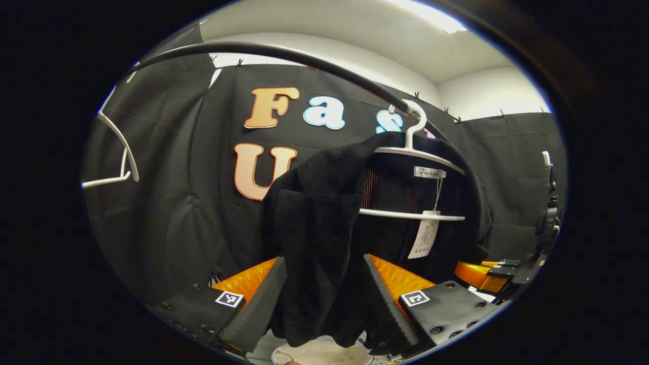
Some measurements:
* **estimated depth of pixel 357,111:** 832 millimetres
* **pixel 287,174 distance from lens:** 224 millimetres
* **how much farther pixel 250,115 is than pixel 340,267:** 555 millimetres
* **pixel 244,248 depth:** 776 millimetres
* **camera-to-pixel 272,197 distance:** 221 millimetres
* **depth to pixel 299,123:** 783 millimetres
